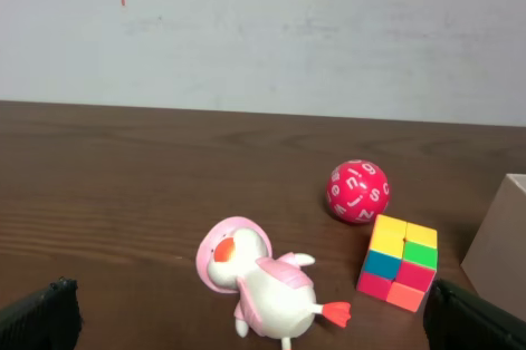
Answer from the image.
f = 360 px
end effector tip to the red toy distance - 10.7 inches
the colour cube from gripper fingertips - 8.5 inches
